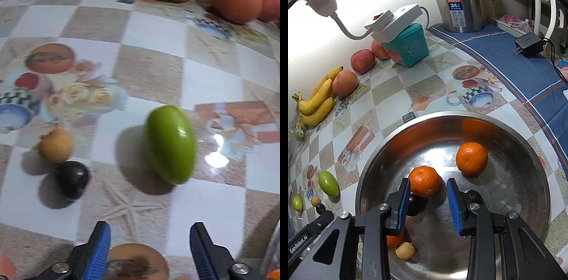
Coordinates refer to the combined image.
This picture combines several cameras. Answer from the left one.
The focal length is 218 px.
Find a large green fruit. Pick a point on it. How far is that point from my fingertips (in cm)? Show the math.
Where the fingertips would meet: at (147, 225), depth ≈ 13.1 cm
Large green fruit: at (171, 144), depth ≈ 14.2 cm
Ahead = object depth − fingertip depth = 14.2 − 13.1 = 1.1 cm
Right of the fingertips ≈ 1.6 cm
Down from the fingertips ≈ -5.1 cm
Distance = √(ahead² + right² + down²) = √(1.1² + 1.6² + (-5.1)²) = 5.5 cm
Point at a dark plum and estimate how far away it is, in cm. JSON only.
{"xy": [72, 180], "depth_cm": 13.7}
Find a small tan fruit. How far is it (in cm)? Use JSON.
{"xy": [55, 145], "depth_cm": 13.8}
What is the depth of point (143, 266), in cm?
14.9
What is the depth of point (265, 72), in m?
0.223
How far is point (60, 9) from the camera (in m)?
0.195
